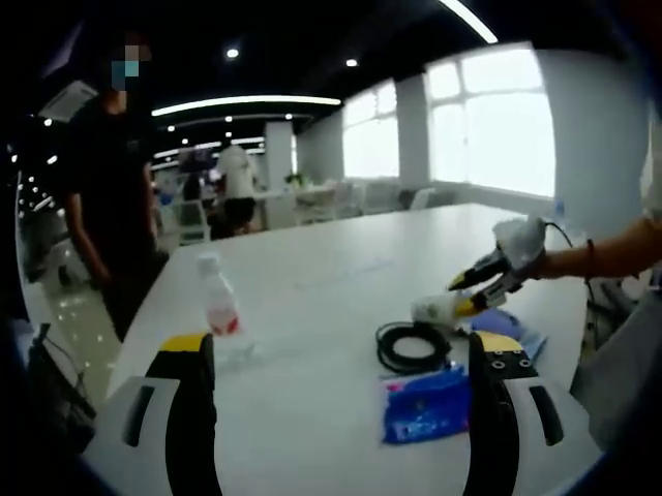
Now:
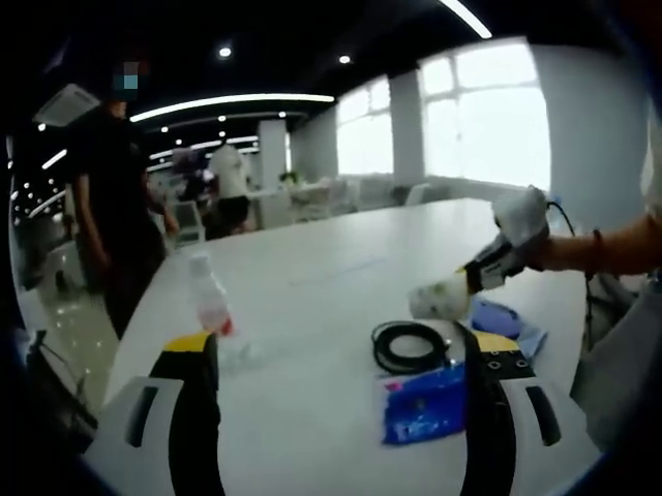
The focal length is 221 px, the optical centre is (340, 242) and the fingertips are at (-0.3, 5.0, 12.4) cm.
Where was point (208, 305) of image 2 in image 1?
[215, 303]
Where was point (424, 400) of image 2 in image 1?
[423, 401]
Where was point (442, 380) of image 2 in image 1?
[442, 382]
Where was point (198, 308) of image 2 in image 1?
[205, 306]
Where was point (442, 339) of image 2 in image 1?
[444, 341]
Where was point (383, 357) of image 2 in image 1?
[386, 357]
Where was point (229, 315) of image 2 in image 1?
[236, 314]
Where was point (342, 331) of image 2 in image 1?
[347, 332]
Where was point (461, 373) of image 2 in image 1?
[462, 375]
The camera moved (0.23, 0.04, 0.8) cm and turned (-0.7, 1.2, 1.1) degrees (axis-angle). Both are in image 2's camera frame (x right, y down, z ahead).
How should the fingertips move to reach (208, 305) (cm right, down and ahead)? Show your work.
Match in image 1: (215, 303)
Lens distortion: too large to triangulate
Depth ≈ 23.6 cm
Right of the camera ≈ -16.8 cm
Down from the camera ≈ 8.0 cm
From the fingertips = (right, down, depth) − fingertips = (-16.8, 8.0, 23.6) − (-0.3, 5.0, 12.4) = (-16.5, 3.0, 11.2) cm
If I closed now, would that point be between the fingertips? no
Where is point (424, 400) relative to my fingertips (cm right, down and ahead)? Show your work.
Match in image 1: (423, 401)
Lens distortion: too large to triangulate
Depth ≈ 18.9 cm
Right of the camera ≈ 9.6 cm
Down from the camera ≈ 18.0 cm
From the fingertips = (right, down, depth) − fingertips = (9.6, 18.0, 18.9) − (-0.3, 5.0, 12.4) = (9.9, 13.0, 6.5) cm
If I closed now, would that point be between the fingertips? no
